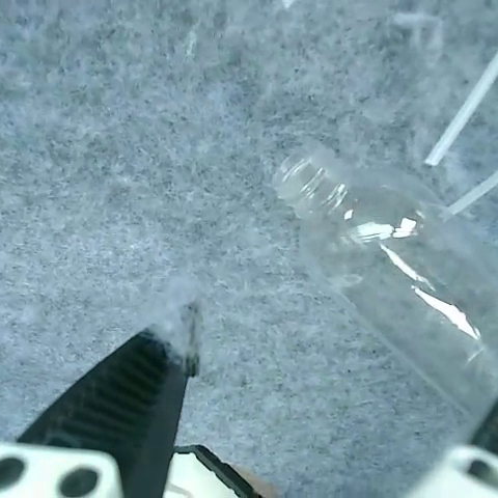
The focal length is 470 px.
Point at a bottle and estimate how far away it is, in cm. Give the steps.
Location: (380, 243)
Edges: (359, 312), (445, 219)
Apparent size = √((445 - 359)² + (312 - 219)²) = 127 px
Actual size ≈ 4.5 cm
Depth = focal length × actual size / apparent size = 470 × 4.5 / 127 = 16.7 cm
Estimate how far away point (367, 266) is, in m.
0.16
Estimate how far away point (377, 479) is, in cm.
22.0
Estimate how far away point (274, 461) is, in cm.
21.9
